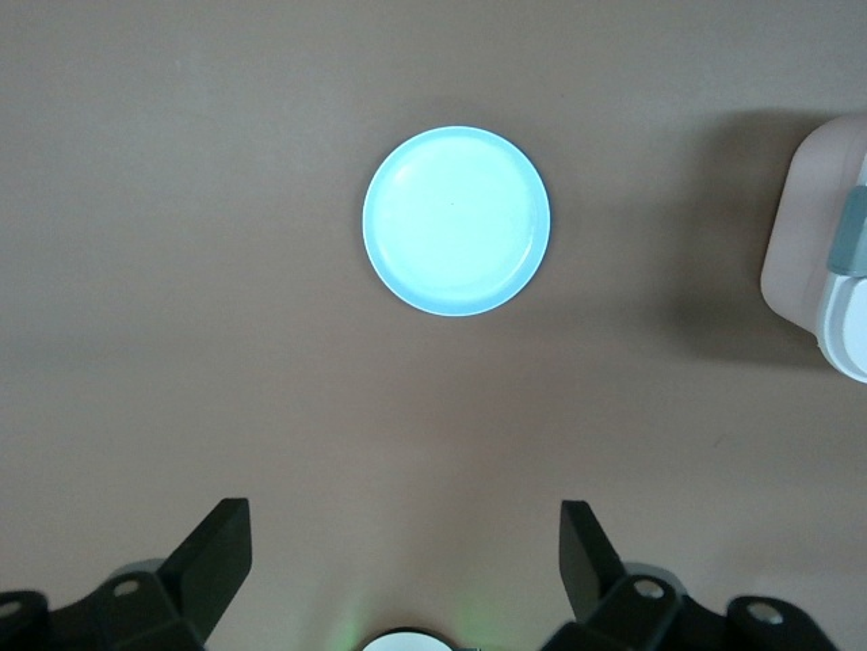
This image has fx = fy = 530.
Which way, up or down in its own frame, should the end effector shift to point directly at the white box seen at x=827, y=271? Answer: Up.
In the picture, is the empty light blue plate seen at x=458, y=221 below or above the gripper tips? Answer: Above.
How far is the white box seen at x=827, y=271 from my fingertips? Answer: Approximately 42.4 cm.
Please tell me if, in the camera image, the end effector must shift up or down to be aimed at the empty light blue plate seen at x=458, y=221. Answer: Up.
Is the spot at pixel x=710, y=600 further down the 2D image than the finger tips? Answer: Yep.
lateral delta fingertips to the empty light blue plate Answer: Right: 3.1 cm.
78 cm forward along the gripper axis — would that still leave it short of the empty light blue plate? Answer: Nope.
